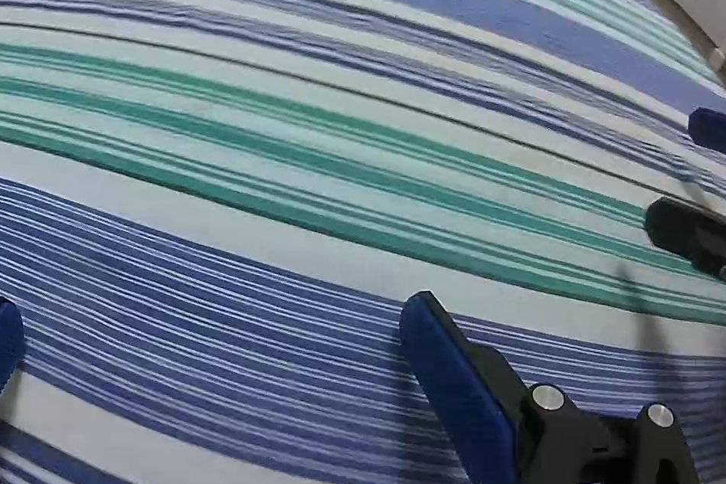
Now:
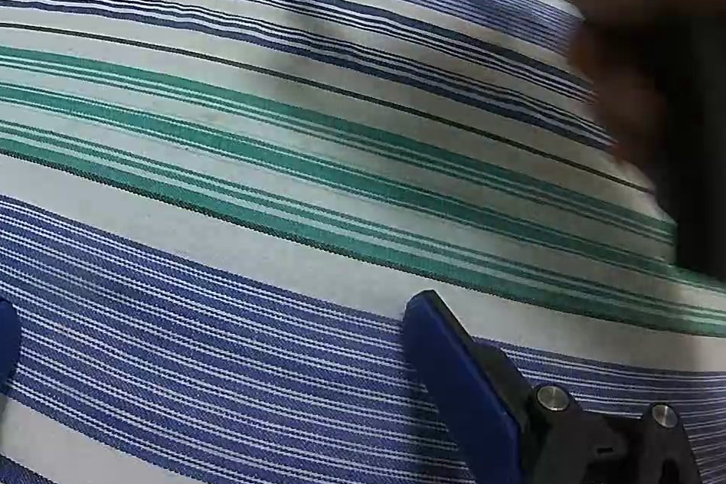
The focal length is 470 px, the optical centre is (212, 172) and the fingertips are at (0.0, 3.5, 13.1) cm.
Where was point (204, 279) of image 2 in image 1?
[193, 254]
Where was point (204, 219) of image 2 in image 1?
[194, 200]
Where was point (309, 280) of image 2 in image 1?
[293, 257]
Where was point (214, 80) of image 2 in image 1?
[206, 74]
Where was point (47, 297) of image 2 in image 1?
[49, 273]
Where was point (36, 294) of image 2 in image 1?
[39, 270]
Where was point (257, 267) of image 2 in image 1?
[243, 244]
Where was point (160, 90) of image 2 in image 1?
[154, 84]
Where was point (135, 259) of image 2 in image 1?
[129, 236]
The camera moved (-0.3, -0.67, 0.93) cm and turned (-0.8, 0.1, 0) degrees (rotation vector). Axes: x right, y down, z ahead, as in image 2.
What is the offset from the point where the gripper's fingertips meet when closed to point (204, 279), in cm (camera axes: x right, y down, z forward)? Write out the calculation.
Same point in image 1: (193, 254)
Lens distortion: small
Corrected for the turn = (193, 254) rotated by (0.8, -0.1, 0) degrees = (192, 247)
Disparity in y = 247 - 279 = -32 px
Pixels from centre = 247 - 172 = 75 px
Depth = (focal length · move down - pixels from centre · move ahead) / disparity = (470 · (-0.67) - 75 · 0.93) / (-32) = (-314.9 - 69.75) / (-32) = -384.65 / (-32) = 12.0 cm
Right of the camera = (x - centre x) · depth / focal length = (204 - 212) · 12.0 / 470 = -0.2 cm
Down from the camera = (y - centre y) · depth / focal length = (279 - 172) · 12.0 / 470 = 2.7 cm
Offset = (right, down, depth) - fingertips = (-0.2, 2.7, 12.0) - (0.0, 3.5, 13.1) = (-0.2, -0.8, -1.1) cm
Is that point where the fingertips would close? yes
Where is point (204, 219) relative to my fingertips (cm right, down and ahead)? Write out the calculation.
Same point in image 1: (194, 200)
Lens distortion: small
Corrected for the turn = (194, 200) rotated by (0.8, -0.1, 0) degrees = (193, 193)
Disparity in y = 193 - 219 = -26 px
Pixels from centre = 193 - 172 = 21 px
Depth = (focal length · move down - pixels from centre · move ahead) / disparity = (470 · (-0.67) - 21 · 0.93) / (-26) = (-314.9 - 19.53) / (-26) = -334.43 / (-26) = 12.9 cm
Right of the camera = (x - centre x) · depth / focal length = (204 - 212) · 12.9 / 470 = -0.2 cm
Down from the camera = (y - centre y) · depth / focal length = (219 - 172) · 12.9 / 470 = 1.3 cm
Offset = (right, down, depth) - fingertips = (-0.2, 1.3, 12.9) - (0.0, 3.5, 13.1) = (-0.2, -2.2, -0.2) cm
Is that point where the fingertips would close? no
